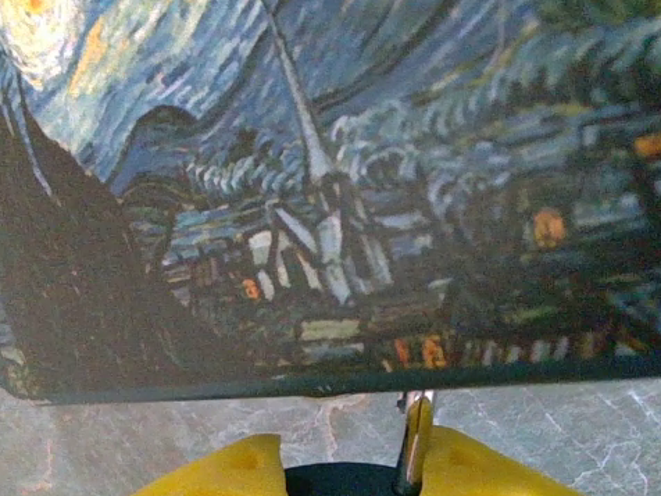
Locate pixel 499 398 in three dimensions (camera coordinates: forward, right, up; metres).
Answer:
(0.172, 0.055, -0.048)

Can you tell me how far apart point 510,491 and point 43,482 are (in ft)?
1.46

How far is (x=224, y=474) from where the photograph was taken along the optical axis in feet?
0.25

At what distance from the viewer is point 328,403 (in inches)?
8.44

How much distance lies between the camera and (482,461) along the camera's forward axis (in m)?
0.08

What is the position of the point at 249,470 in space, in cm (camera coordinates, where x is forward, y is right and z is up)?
(7.6, -1.1, -3.1)

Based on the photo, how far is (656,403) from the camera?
14.5 cm

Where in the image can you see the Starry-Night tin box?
(328, 136)

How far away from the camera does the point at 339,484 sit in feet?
0.24

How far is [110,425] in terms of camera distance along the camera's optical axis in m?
0.32

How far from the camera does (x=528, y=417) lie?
169 millimetres

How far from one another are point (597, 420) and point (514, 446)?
1.22 inches

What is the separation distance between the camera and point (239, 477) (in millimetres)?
75
